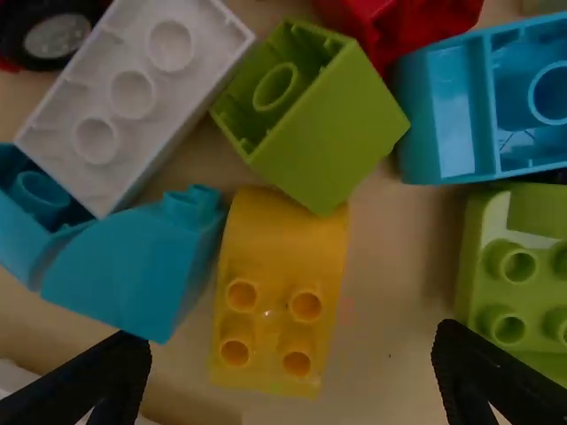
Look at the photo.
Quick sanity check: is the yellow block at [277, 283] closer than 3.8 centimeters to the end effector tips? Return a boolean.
True

